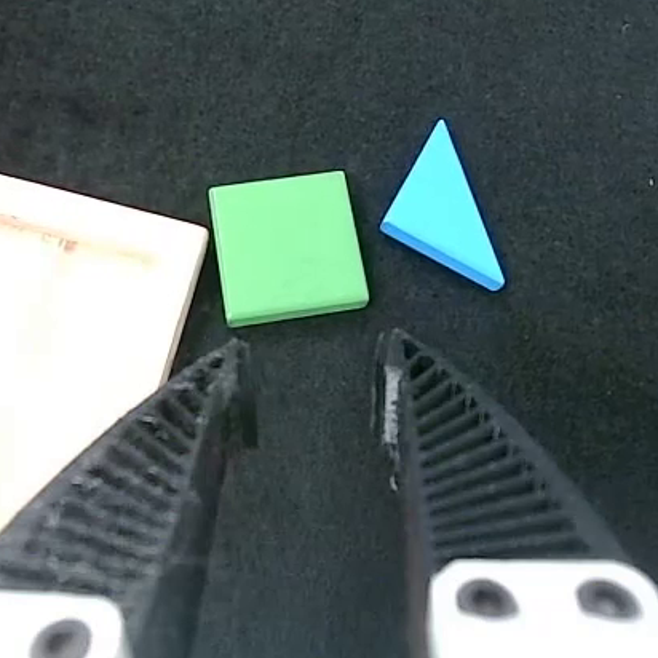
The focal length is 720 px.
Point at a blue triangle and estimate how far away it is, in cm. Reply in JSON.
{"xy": [433, 216], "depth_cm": 18.5}
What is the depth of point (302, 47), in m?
0.209
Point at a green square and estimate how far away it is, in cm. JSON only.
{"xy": [286, 246], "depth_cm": 18.0}
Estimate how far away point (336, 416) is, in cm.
17.7
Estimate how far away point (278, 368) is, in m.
0.180
